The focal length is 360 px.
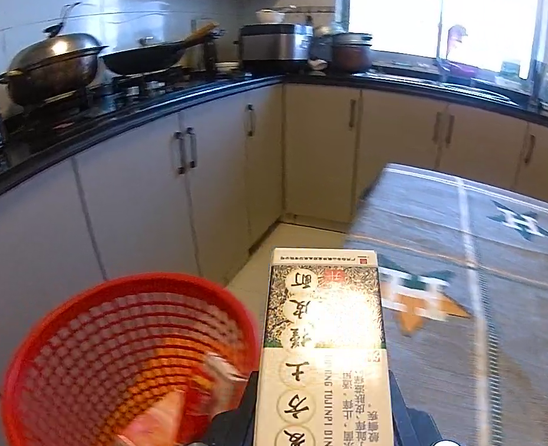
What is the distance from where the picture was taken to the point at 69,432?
0.788 ft

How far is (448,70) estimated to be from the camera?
1.633 meters

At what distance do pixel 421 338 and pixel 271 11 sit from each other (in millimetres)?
1716

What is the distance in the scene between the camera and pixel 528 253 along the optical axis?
1.154 ft

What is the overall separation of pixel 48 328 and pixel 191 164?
0.874 metres

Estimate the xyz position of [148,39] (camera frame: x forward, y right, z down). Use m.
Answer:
(1.153, -0.470, -0.684)

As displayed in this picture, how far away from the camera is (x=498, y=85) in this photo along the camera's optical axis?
1633mm

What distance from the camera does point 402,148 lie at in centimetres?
150.3

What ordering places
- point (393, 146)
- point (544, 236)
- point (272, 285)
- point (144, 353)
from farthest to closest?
point (393, 146) > point (544, 236) > point (144, 353) > point (272, 285)

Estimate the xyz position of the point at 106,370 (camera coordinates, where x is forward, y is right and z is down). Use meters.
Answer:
(0.307, -0.170, 0.135)

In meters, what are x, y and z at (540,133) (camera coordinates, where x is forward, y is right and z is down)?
(1.194, 1.089, -0.438)

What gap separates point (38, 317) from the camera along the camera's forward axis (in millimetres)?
624

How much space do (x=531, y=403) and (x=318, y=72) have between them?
196.4 centimetres

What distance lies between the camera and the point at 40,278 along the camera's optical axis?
2.064ft

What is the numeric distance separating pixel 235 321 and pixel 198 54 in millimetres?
1707

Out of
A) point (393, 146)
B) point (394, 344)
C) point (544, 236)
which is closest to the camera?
point (394, 344)

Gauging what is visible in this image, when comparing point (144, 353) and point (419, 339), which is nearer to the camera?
point (419, 339)

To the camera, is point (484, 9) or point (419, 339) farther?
point (484, 9)

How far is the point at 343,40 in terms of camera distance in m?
1.704

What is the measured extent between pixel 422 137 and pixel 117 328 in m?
1.457

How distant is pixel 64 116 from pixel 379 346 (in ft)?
3.372

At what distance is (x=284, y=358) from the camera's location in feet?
0.299
